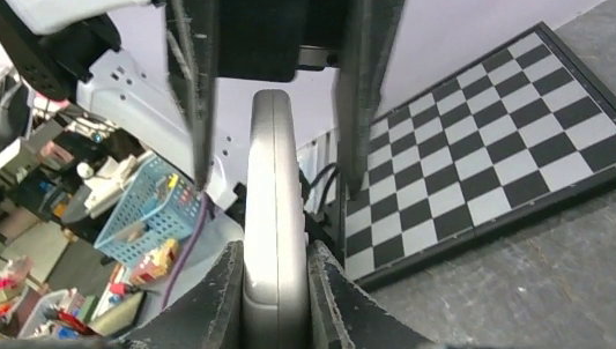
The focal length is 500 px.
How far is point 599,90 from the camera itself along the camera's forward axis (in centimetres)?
49.7

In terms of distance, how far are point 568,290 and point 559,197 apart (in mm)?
84

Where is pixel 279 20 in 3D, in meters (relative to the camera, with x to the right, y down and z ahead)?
(-0.013, -0.066, 0.217)

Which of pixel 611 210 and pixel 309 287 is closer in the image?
pixel 309 287

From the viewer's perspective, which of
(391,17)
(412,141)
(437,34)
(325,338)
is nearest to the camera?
(325,338)

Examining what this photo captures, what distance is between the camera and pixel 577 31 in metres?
0.629

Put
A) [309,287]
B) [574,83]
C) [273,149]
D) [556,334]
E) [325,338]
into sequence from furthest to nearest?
[574,83] → [556,334] → [273,149] → [309,287] → [325,338]

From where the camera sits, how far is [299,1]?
21.3cm

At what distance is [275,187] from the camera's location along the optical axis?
137 mm

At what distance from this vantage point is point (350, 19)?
203mm

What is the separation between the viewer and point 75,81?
47.8 centimetres

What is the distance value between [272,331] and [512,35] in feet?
2.421

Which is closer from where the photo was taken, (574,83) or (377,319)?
(377,319)

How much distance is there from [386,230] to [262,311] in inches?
17.55

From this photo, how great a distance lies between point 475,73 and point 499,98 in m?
0.088

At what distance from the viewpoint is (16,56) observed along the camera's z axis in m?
0.459

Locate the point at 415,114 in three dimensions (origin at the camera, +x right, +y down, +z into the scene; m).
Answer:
(0.144, -0.080, 0.684)

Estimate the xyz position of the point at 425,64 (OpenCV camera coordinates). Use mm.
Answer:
(178, -167, 773)

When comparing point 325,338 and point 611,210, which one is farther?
point 611,210

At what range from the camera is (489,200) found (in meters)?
0.482

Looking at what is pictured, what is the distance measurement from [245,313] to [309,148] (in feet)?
2.470

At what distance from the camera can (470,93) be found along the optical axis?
63.5 cm

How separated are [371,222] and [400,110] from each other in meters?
0.216
